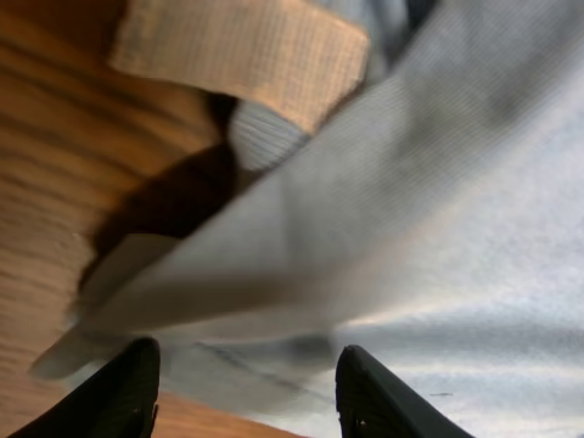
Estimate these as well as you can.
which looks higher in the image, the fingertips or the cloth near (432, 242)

the cloth near (432, 242)

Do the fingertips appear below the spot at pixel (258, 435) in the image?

no

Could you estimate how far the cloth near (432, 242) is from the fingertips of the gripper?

~6.4 centimeters

